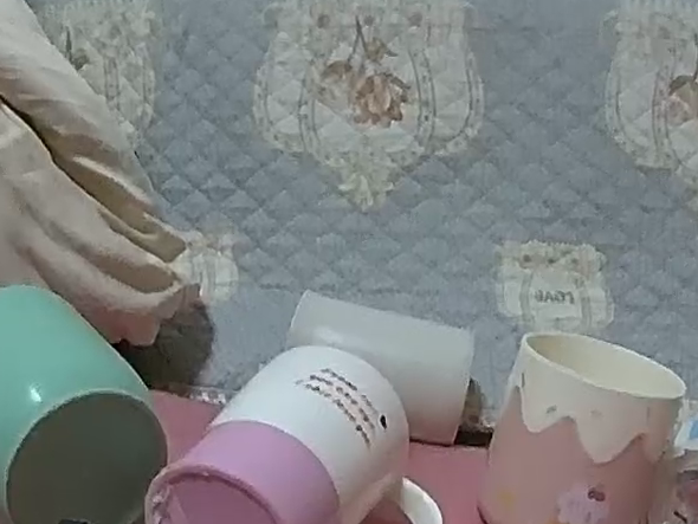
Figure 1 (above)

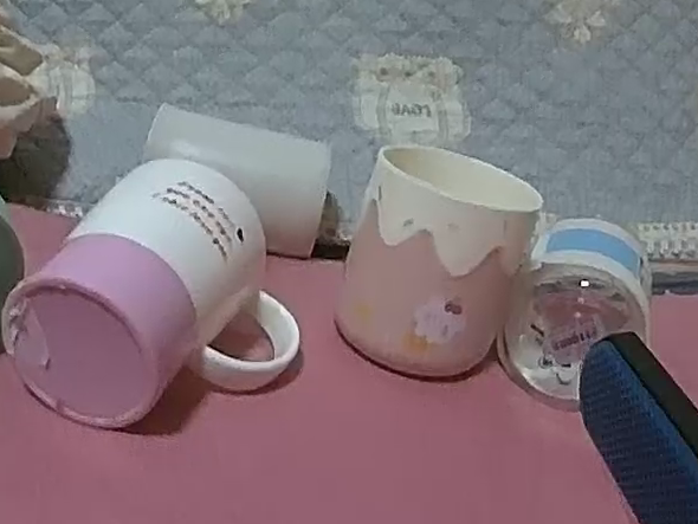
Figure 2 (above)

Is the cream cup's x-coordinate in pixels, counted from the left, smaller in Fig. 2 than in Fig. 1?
Yes.
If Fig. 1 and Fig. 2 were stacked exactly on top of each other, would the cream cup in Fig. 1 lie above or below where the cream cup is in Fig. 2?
Below.
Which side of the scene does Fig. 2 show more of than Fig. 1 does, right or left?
Right.
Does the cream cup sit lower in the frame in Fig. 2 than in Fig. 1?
No.
